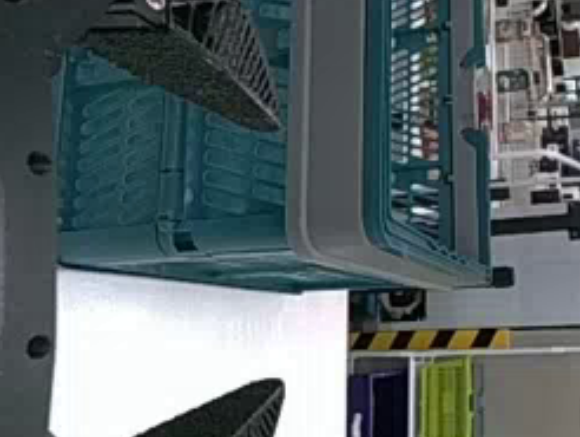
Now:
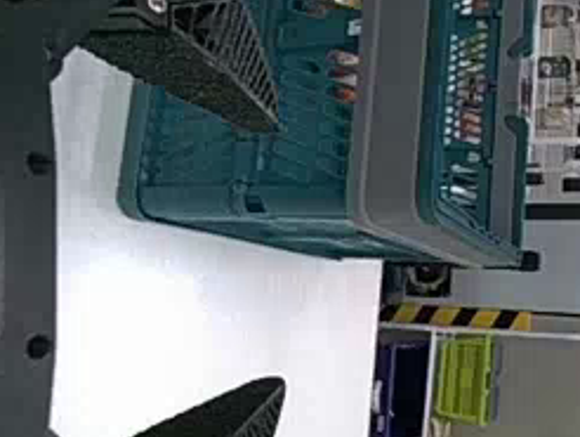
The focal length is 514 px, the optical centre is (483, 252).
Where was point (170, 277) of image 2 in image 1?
[100, 330]
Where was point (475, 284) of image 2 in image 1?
[450, 305]
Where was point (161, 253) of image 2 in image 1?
[87, 304]
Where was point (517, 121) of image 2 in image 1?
[475, 134]
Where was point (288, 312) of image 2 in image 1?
[245, 355]
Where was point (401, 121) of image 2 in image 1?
[342, 138]
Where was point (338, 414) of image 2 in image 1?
out of view
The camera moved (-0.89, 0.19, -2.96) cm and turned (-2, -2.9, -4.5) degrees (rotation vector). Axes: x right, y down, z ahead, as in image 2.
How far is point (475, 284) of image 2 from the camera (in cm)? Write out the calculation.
Match in image 1: (450, 305)
Lens distortion: small
With the camera's turn undone = (450, 305) rotated by (2, 2.9, 4.5) degrees = (473, 285)
Shift in x = 473 - 475 = -2 px, too small to triangulate
Depth by eye ≈ 240.3 cm
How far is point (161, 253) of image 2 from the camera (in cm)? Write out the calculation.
Match in image 1: (87, 304)
Lens distortion: too large to triangulate
Depth by eye ≈ 40.5 cm
